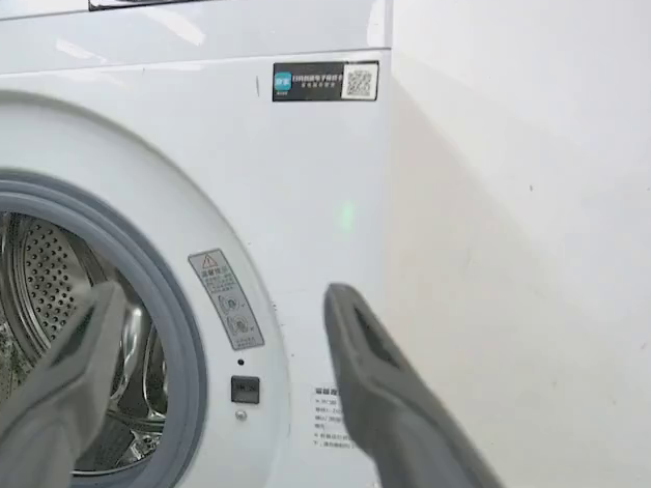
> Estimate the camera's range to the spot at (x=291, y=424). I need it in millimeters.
378 mm or so.
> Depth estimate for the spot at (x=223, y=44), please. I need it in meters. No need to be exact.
About 0.34 m.
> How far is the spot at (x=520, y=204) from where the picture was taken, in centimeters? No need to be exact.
Roughly 84 cm.
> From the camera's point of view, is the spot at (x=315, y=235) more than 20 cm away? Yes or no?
yes
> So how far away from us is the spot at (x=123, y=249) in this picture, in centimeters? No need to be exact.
Approximately 37 cm.
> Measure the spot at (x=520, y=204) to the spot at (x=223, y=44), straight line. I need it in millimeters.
That's roughly 617 mm.
